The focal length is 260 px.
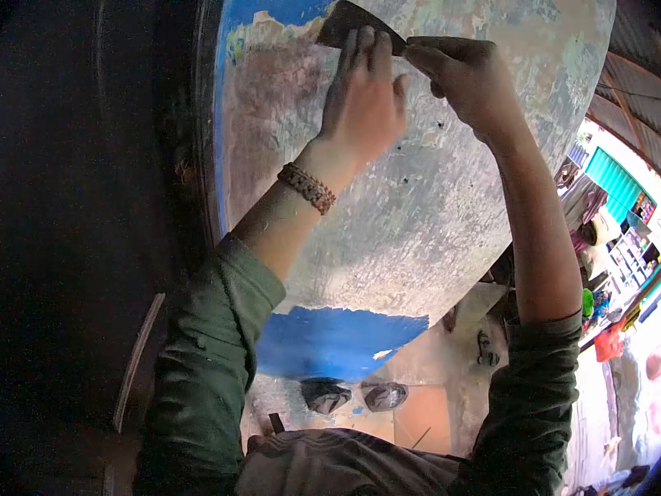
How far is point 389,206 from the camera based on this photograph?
1.397 ft

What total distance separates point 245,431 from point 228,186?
123.7cm

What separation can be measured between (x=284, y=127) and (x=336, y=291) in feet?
1.32

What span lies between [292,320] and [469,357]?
4.847 ft

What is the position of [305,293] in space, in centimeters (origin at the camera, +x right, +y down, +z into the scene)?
(-6.1, 11.0, 61.6)

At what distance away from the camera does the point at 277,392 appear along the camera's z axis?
46.59 inches

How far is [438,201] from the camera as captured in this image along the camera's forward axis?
1.345ft

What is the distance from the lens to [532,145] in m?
0.13

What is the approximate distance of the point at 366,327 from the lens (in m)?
0.74

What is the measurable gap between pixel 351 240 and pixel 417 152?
207mm

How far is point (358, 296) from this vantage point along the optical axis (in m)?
0.62

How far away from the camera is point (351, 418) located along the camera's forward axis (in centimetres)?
114.2

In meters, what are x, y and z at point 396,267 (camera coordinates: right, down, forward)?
(0.142, 0.041, 0.537)

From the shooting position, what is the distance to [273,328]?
0.80m

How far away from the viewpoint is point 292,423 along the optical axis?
3.475 ft

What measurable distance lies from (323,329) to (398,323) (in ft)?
0.75

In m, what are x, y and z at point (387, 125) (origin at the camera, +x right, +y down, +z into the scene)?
(0.051, -0.109, 0.205)
